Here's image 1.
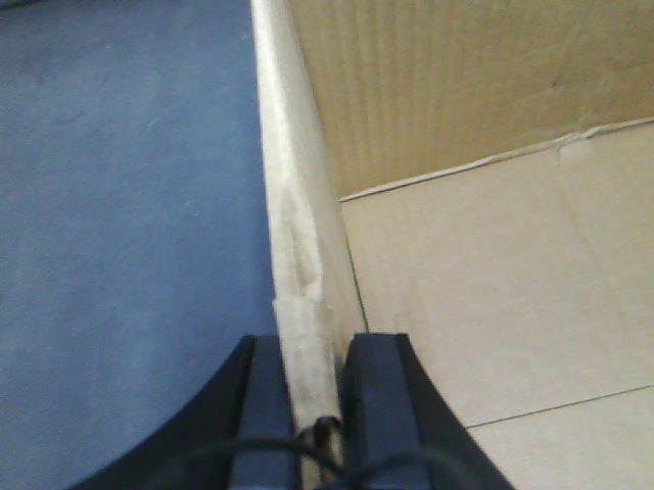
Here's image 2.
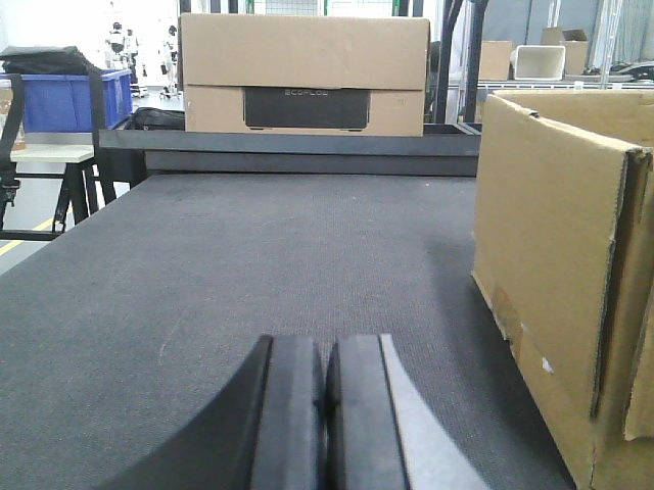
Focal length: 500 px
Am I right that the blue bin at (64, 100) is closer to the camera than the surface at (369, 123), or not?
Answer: nope
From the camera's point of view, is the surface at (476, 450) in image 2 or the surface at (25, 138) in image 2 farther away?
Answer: the surface at (25, 138) in image 2
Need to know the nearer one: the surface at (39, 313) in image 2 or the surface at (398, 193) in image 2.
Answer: the surface at (39, 313) in image 2
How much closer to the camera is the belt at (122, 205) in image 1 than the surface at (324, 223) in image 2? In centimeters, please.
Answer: 22.9 cm
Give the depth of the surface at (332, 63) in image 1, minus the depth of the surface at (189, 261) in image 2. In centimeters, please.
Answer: -36.1 cm
